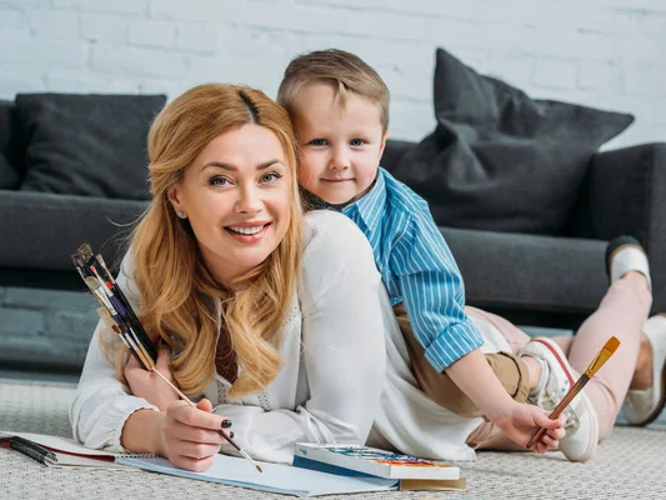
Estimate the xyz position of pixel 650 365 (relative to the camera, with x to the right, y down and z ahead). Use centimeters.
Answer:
(65, 23, 213)

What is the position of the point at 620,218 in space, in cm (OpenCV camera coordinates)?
(70, -8, 256)

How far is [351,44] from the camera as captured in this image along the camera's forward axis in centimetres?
335

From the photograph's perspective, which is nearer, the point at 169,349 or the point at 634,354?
the point at 169,349

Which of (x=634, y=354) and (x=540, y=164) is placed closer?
(x=634, y=354)

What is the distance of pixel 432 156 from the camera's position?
2.82 meters

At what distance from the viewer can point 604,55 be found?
342 cm

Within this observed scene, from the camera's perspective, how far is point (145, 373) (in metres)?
1.34

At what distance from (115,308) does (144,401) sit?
125 mm

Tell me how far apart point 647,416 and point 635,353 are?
0.95 ft

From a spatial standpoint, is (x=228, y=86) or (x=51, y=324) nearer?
(x=228, y=86)

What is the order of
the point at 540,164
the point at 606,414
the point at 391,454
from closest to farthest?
the point at 391,454 → the point at 606,414 → the point at 540,164

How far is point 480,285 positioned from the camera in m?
2.41

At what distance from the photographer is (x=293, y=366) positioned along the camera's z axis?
53.6 inches

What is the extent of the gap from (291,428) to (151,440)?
19cm

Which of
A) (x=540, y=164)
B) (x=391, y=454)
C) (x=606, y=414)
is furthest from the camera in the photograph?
(x=540, y=164)

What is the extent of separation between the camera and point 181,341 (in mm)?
1401

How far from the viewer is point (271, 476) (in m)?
1.17

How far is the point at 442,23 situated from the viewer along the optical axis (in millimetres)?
3371

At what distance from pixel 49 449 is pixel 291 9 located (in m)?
2.32

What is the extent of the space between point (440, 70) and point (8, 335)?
151 cm

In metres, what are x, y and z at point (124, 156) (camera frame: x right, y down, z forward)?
(-0.57, -0.25, 2.85)

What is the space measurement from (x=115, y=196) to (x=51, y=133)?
26cm
